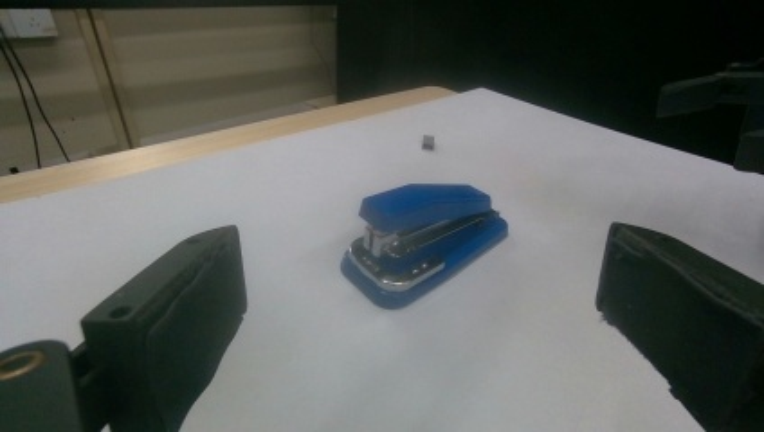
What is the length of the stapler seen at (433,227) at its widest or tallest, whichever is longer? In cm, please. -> around 11.2 cm
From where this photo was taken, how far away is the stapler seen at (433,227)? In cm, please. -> around 26.7 cm
